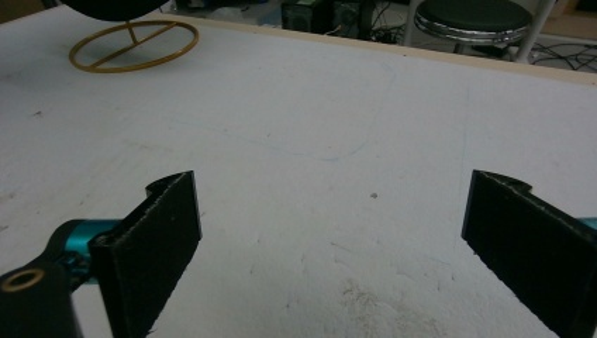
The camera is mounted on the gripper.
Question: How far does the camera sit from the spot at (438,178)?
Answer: about 8.4 inches

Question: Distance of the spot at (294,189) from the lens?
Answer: about 8.2 inches

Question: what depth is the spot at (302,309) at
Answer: about 6.0 inches

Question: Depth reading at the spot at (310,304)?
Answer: about 6.0 inches

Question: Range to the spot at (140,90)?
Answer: about 12.4 inches

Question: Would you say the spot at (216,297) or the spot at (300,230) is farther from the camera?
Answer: the spot at (300,230)

